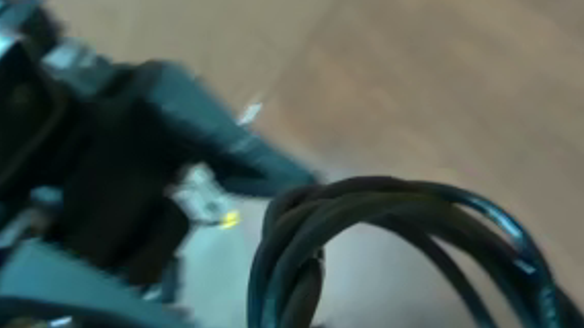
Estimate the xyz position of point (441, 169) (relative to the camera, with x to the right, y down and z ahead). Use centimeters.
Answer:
(14.4, 0.5, 64.4)

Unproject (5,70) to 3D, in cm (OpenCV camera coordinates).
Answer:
(-8.8, -2.9, 20.1)

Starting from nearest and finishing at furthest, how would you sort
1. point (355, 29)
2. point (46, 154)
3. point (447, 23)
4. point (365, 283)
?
point (46, 154)
point (365, 283)
point (447, 23)
point (355, 29)

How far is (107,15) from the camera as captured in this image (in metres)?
0.873

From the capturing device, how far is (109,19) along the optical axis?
0.878m

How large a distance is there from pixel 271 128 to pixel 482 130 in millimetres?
371

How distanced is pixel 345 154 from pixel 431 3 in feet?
0.670

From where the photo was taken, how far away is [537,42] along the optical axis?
0.619 metres

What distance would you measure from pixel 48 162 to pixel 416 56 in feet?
1.884

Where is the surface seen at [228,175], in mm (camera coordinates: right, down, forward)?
(-24, 4, 257)

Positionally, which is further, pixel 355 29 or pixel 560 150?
pixel 355 29

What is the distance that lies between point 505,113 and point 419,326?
208 mm

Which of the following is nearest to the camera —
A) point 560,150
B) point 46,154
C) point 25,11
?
point 25,11

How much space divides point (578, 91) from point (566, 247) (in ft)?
0.457

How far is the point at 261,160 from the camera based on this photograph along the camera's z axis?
0.235 metres

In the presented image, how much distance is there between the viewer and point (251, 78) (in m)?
0.980

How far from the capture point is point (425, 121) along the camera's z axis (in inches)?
27.28

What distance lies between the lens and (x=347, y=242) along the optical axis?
0.705 metres

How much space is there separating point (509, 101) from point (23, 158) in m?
0.491

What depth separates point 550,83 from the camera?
58.6 centimetres

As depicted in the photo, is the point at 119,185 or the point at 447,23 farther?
the point at 447,23

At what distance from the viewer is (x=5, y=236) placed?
0.761 feet

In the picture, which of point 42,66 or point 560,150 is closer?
point 42,66
